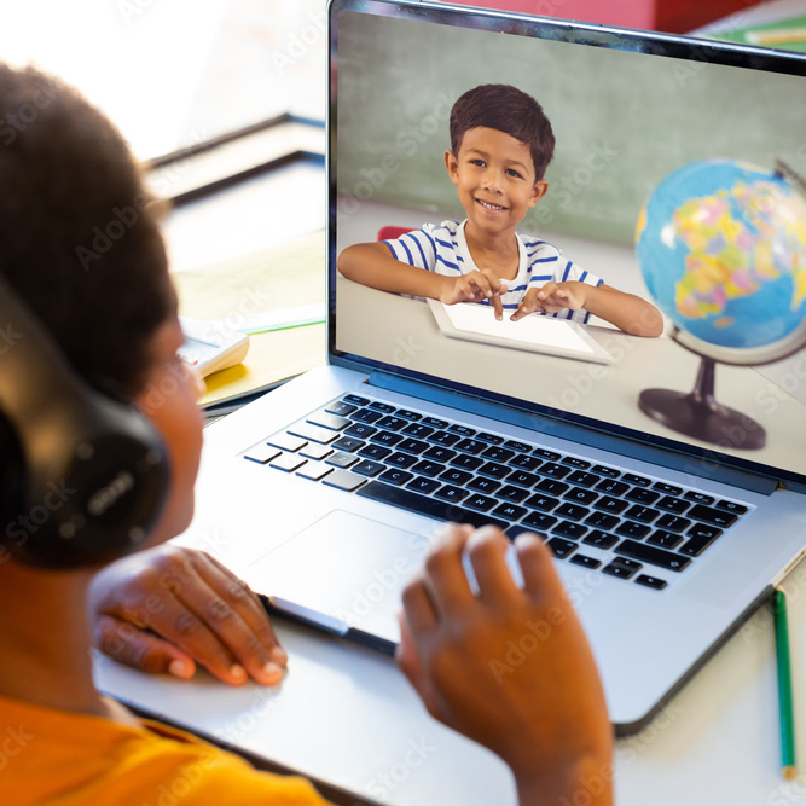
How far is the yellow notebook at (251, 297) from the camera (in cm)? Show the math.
Opposite edges: (182, 313), (324, 271)
Physical size across the view ≈ 16.9 cm
Size in pixels = √((324 − 182)² + (313 − 271)²) = 148 px
Focal length ≈ 1080 px
Distance from the camera = focal length × physical size / size in pixels = 1080 × 16.9 / 148 = 123.3 cm
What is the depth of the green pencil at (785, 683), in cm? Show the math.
Opposite edges: (779, 589), (789, 779)
Physical size across the view ≈ 11.4 cm
Size in pixels = √((789 − 779)² + (779 − 589)²) = 190 px
Distance from the camera = focal length × physical size / size in pixels = 1080 × 11.4 / 190 = 64.8 cm
